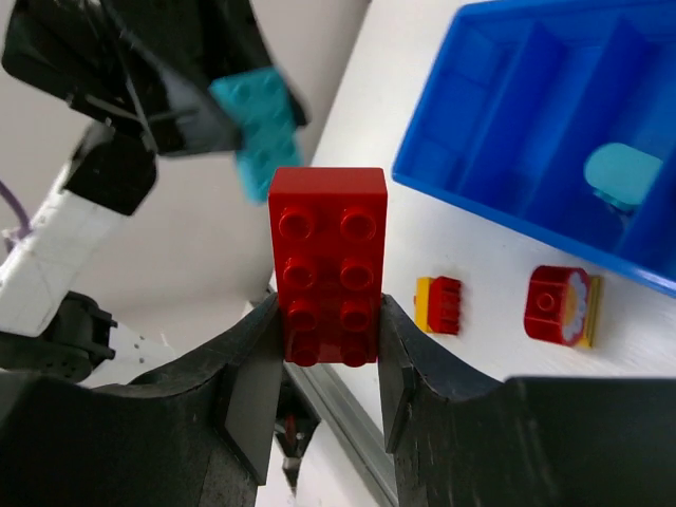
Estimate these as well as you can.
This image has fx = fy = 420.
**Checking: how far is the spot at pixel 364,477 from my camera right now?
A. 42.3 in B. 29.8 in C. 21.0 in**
C

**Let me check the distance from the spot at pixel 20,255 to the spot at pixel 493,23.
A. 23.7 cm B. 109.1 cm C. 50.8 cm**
C

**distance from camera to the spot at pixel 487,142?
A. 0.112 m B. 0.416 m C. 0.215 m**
B

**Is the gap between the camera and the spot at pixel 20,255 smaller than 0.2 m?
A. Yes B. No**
B

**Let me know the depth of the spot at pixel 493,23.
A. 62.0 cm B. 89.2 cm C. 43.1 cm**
C

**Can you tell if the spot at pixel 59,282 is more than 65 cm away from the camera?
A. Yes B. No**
B

